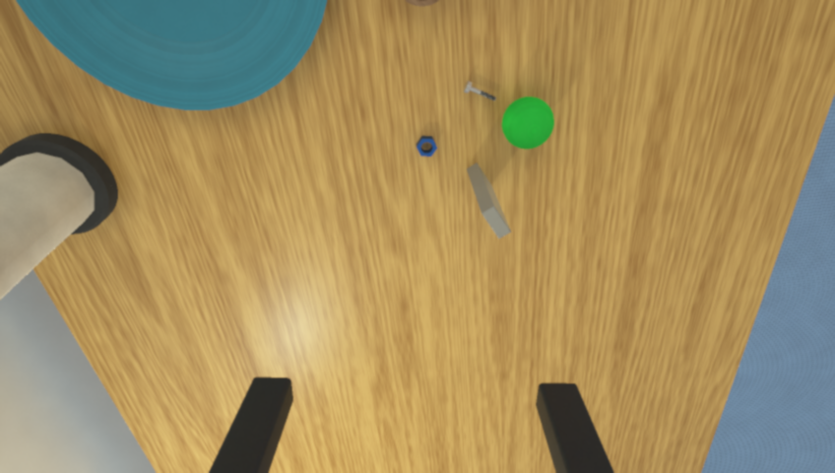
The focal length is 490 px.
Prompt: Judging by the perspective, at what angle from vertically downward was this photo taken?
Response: 31 deg

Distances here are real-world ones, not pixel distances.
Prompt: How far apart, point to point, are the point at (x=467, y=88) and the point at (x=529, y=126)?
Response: 61mm

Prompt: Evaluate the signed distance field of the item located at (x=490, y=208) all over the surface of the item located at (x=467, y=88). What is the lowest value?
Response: 58mm

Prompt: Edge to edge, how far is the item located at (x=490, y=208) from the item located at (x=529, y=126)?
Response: 35mm

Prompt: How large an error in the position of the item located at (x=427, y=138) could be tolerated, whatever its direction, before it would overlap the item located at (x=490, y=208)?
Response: 36mm

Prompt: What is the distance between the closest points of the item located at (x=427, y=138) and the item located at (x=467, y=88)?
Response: 47mm

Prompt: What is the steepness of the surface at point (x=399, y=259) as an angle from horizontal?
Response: 0 deg

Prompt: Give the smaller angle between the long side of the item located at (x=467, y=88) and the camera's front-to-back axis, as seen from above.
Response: 62 deg

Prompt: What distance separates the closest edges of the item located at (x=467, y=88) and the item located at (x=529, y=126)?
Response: 12mm

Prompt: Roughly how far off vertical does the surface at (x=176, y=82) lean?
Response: 71 deg

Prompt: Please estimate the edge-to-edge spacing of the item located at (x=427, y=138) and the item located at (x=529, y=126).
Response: 58mm

